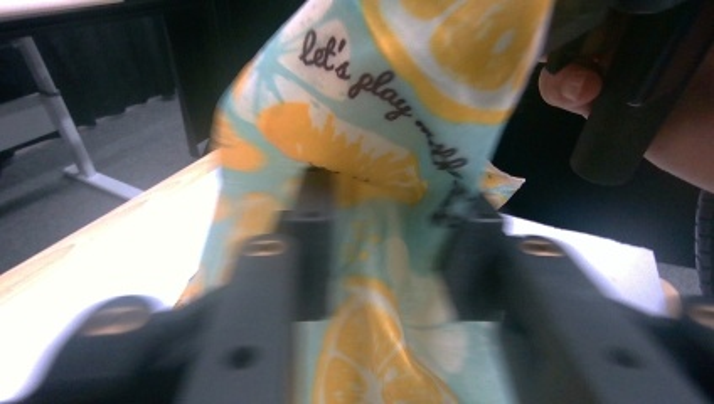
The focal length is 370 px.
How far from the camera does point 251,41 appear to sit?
131.6 cm

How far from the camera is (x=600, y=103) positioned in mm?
137

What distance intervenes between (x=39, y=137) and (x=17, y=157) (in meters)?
0.46

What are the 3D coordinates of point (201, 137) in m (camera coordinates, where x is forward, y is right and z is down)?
(1.454, -0.622, -0.260)

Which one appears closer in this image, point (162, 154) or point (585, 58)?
point (585, 58)

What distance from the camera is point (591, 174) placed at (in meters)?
0.15

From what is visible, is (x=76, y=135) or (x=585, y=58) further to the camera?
(x=76, y=135)

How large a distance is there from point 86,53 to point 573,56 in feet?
7.81

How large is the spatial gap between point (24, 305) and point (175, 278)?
117 millimetres

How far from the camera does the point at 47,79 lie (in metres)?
1.33

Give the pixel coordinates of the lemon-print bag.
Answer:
[379,101]

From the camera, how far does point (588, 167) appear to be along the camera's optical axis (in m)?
0.15

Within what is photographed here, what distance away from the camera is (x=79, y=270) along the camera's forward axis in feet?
1.10

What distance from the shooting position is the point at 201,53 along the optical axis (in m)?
1.28

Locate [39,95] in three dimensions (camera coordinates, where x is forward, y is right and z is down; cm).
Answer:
(136.3, -119.3, -40.3)

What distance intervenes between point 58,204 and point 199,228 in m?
1.49

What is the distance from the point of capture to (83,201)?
4.842 feet

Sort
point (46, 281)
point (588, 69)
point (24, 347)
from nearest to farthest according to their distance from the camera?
point (588, 69)
point (24, 347)
point (46, 281)
